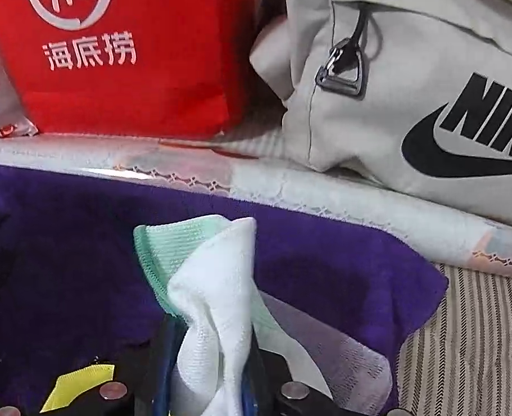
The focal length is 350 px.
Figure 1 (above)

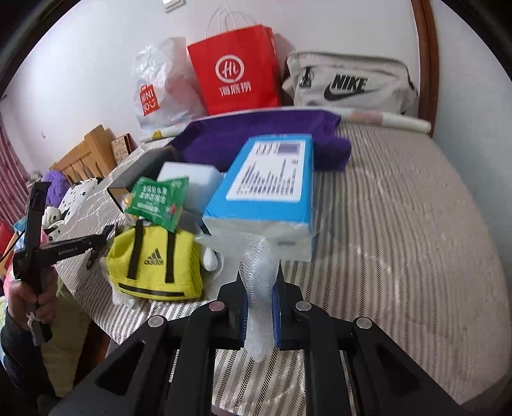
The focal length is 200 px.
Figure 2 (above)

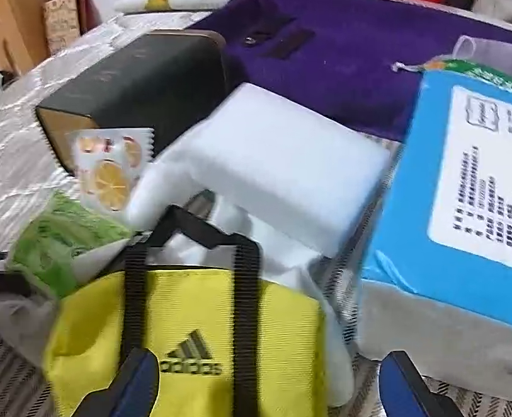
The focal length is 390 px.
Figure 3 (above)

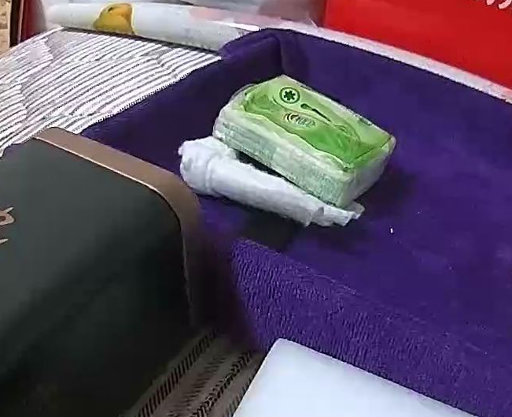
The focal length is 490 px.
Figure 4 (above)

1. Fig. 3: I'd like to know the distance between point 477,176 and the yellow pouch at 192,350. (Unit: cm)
12.8 cm
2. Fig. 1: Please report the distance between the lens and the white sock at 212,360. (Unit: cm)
9.2 cm
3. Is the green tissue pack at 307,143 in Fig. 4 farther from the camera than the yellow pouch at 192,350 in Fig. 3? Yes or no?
Yes
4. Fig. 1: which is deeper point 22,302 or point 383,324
Point 22,302
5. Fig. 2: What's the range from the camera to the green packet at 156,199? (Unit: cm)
20.3 cm
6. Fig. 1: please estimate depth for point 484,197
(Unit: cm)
19.7 cm
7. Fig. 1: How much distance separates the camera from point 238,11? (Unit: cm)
24.2 cm
